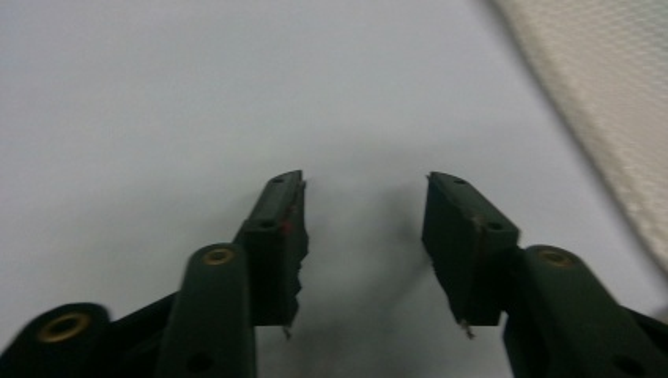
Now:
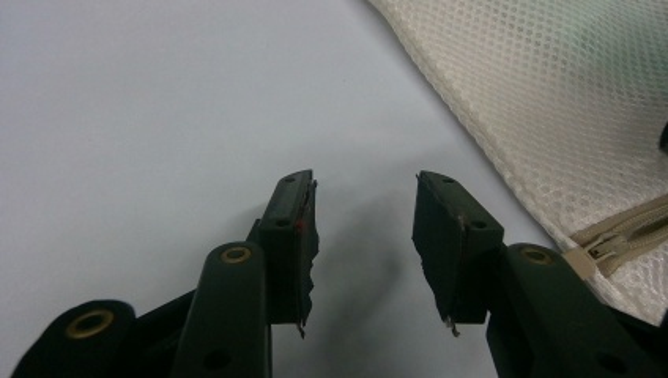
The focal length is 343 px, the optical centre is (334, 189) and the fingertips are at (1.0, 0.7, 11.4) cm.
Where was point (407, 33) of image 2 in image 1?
[530, 30]
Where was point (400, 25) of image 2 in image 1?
[521, 21]
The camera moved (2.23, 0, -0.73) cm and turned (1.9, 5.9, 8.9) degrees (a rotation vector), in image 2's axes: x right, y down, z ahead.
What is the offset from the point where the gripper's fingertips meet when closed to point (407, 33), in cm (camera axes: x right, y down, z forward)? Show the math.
Same point in image 1: (530, 30)
Lens distortion: small
Without the rotation = (530, 30) rotated by (-1.9, -5.9, -8.9) degrees = (459, 27)
Parallax in x = 459 − 407 = 52 px
Pixels from centre = 459 − 334 = 125 px
Depth = (focal length × move right − pixels from centre × move ahead) ÷ parallax = (343 × 2.23 − 125 × (-0.73)) ÷ 52 = (764.89 − (-91.25)) ÷ 52 = 856.14 ÷ 52 = 16.5 cm
Right of the camera = (x − centre x) × depth ÷ focal length = (407 − 334) × 16.5 ÷ 343 = 3.5 cm
Down from the camera = (y − centre y) × depth ÷ focal length = (33 − 189) × 16.5 ÷ 343 = -7.5 cm
From the fingertips = (right, down, depth) − fingertips = (3.5, -7.5, 16.5) − (1.0, 0.7, 11.4) = (2.5, -8.2, 5.1) cm
Between the fingers? no
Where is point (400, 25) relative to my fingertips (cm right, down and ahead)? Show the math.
Same point in image 1: (521, 21)
Lens distortion: small
Without the rotation = (521, 21) rotated by (-1.9, -5.9, -8.9) degrees = (450, 19)
Parallax in x = 450 − 400 = 50 px
Pixels from centre = 450 − 334 = 116 px
Depth = (focal length × move right − pixels from centre × move ahead) ÷ parallax = (343 × 2.23 − 116 × (-0.73)) ÷ 50 = (764.89 − (-84.68)) ÷ 50 = 849.57 ÷ 50 = 17.0 cm
Right of the camera = (x − centre x) × depth ÷ focal length = (400 − 334) × 17.0 ÷ 343 = 3.3 cm
Down from the camera = (y − centre y) × depth ÷ focal length = (25 − 189) × 17.0 ÷ 343 = -8.1 cm
From the fingertips = (right, down, depth) − fingertips = (3.3, -8.1, 17.0) − (1.0, 0.7, 11.4) = (2.3, -8.8, 5.6) cm
Between the fingers? no
